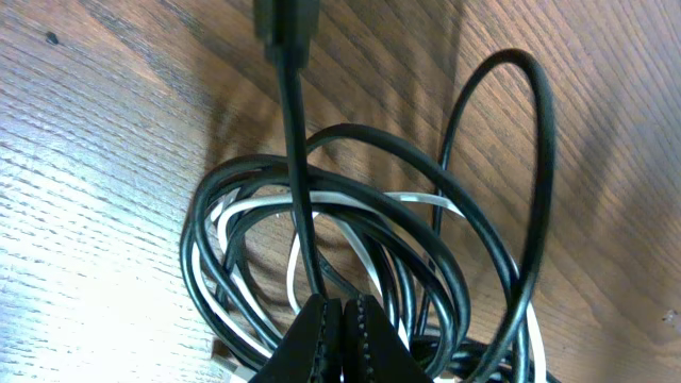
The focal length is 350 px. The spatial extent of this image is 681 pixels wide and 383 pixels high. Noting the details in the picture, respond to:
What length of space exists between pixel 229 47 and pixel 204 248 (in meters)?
0.077

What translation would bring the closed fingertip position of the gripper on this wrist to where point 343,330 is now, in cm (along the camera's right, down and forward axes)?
(0.1, -0.1, -1.5)

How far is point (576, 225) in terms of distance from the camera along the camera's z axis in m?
0.242

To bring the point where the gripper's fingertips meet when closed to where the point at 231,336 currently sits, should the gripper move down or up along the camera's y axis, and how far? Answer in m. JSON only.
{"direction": "down", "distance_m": 0.031}

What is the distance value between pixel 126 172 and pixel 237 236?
47 millimetres

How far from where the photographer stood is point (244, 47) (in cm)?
12.7

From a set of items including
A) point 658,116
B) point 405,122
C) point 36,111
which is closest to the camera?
point 36,111

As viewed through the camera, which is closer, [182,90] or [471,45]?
[182,90]

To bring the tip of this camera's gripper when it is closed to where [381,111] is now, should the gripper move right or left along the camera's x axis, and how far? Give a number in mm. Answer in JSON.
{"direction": "right", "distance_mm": 18}

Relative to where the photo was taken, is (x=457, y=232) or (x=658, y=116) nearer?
(x=457, y=232)

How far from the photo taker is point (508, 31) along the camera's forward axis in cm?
16.9

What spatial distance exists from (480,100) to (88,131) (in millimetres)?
169

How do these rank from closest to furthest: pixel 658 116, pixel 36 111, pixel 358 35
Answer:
pixel 36 111 < pixel 358 35 < pixel 658 116

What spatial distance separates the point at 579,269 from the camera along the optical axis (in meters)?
0.261

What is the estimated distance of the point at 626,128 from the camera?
229mm

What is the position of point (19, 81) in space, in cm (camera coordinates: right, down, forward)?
(-10.0, -3.4, 10.6)

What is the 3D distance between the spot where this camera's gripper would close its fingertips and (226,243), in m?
0.068

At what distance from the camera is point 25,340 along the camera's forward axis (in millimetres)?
130

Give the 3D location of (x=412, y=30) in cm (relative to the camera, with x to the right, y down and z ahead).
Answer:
(3.0, -7.0, 15.0)

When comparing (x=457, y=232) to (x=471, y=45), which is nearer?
(x=471, y=45)

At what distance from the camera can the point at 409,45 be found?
151 millimetres

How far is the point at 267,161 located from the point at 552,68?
0.164 m

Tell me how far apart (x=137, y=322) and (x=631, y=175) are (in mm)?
322

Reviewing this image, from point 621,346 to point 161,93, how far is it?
43.8 centimetres

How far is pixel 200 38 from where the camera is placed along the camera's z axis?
12.1 centimetres

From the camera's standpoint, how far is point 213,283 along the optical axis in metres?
0.149

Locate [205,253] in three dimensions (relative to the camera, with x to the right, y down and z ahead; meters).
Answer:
(-0.054, 0.024, 0.136)
